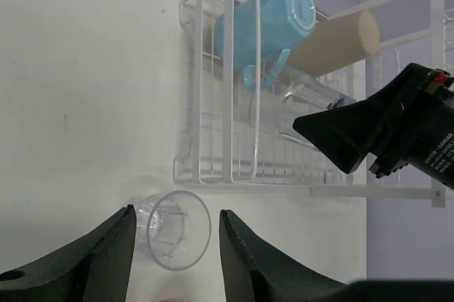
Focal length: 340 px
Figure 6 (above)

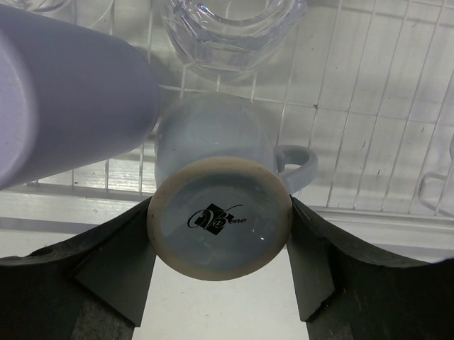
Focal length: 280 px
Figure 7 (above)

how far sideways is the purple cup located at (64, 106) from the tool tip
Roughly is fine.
Just about 5 cm to the left.
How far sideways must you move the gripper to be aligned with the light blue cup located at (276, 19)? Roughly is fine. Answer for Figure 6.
10 cm to the right.
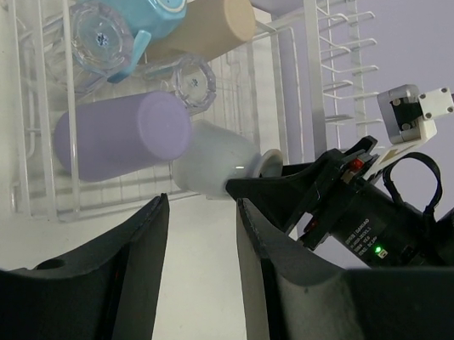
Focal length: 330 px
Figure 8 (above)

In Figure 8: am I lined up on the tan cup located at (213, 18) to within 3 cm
no
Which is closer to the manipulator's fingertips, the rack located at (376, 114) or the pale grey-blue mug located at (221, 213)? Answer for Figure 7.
The pale grey-blue mug is nearest.
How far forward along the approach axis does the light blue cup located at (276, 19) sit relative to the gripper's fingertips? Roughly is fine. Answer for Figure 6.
The light blue cup located at (276, 19) is 30 cm ahead.
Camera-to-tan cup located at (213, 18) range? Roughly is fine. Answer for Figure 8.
Roughly 38 cm.
